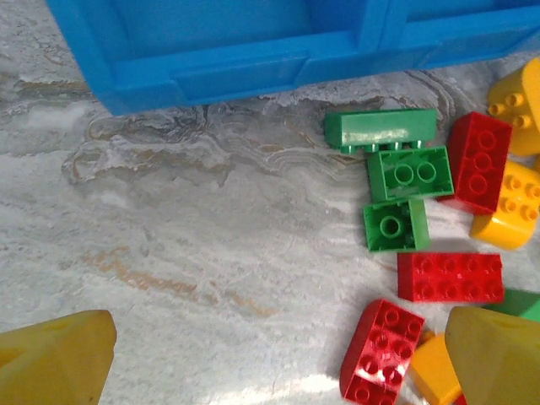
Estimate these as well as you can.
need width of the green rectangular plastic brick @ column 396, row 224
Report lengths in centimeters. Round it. 4 cm
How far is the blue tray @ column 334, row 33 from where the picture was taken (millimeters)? 180 mm
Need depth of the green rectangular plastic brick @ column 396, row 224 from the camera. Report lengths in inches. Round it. 8 in
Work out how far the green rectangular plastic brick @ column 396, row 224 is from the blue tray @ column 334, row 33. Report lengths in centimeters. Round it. 12 cm
